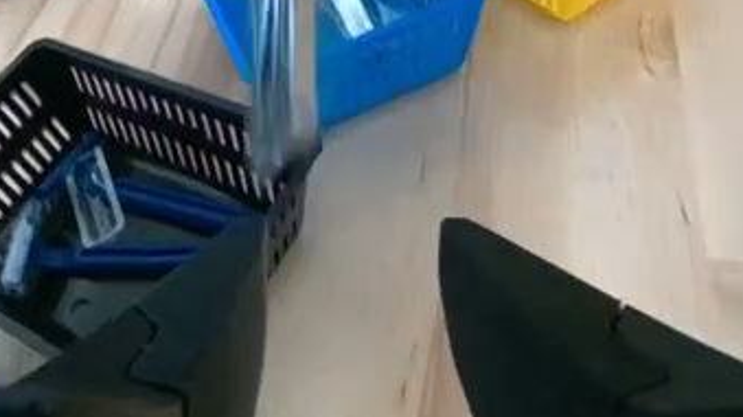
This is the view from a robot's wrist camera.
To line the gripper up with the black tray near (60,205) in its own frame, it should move 114 mm left and 82 mm down.
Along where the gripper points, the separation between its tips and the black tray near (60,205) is 187 mm.
